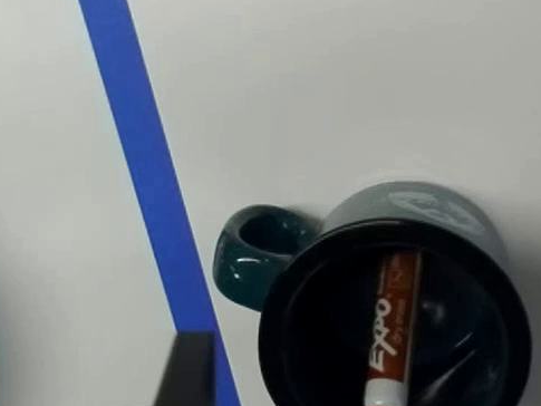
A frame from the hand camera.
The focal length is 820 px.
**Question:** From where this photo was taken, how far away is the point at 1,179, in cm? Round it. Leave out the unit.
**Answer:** 43

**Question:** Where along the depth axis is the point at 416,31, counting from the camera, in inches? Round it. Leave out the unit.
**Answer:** 14

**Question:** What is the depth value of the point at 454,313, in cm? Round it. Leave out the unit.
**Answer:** 38

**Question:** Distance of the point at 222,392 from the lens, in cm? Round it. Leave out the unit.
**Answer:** 43

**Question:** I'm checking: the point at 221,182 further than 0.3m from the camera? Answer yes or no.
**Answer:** Yes

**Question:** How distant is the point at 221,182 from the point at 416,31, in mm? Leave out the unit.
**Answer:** 115

